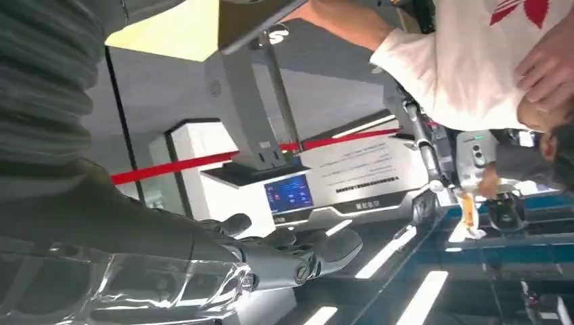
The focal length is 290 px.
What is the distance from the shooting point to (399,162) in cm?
732.2

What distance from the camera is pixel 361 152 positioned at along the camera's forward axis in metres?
7.797

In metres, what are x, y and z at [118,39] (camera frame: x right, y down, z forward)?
(-0.290, -0.215, 0.497)

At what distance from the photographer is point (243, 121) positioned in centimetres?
142.6

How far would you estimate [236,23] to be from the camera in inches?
5.88

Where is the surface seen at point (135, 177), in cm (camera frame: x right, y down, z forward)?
(-69.4, 5.6, 132.8)

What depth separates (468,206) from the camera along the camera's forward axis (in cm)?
171.7

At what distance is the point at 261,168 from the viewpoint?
1408 millimetres

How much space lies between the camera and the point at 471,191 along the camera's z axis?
1.704 m

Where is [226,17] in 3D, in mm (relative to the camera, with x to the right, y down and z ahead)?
(-33, -79, 156)

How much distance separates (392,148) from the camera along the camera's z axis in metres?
7.364

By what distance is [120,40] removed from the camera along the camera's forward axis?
503 mm
